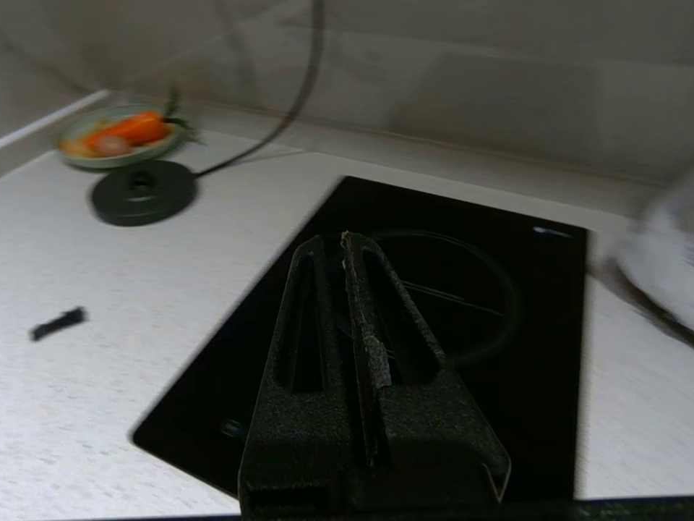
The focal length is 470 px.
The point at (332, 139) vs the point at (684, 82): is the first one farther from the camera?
yes
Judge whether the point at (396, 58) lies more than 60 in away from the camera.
no
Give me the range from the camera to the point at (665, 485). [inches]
13.4 in
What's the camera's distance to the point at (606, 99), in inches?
21.5 in
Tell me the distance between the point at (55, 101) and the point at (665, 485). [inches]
33.8 in
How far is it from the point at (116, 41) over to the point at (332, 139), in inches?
14.9 in
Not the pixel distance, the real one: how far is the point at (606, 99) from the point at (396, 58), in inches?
9.6 in
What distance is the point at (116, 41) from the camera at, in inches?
27.6 in
